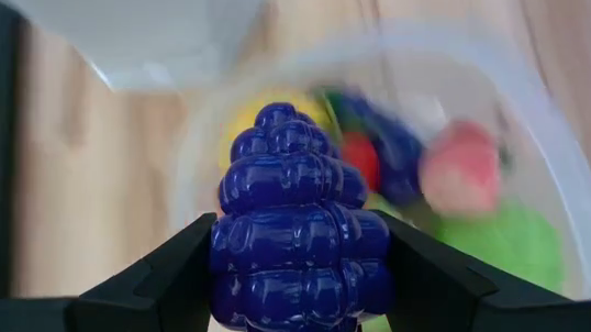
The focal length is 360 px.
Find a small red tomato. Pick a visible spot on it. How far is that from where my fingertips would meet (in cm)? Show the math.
Where the fingertips would meet: at (291, 229), depth ≈ 11.0 cm
Small red tomato: at (358, 153), depth ≈ 14.9 cm
Forward = object depth - fingertip depth = 14.9 - 11.0 = 3.9 cm
Right of the fingertips ≈ 3.2 cm
Down from the fingertips ≈ -2.5 cm
Total distance = sqrt(forward^2 + right^2 + down^2) = sqrt(3.9^2 + 3.2^2 + (-2.5)^2) = 5.6 cm
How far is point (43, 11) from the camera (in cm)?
13.9
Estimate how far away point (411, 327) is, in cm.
7.9
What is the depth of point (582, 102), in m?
0.186
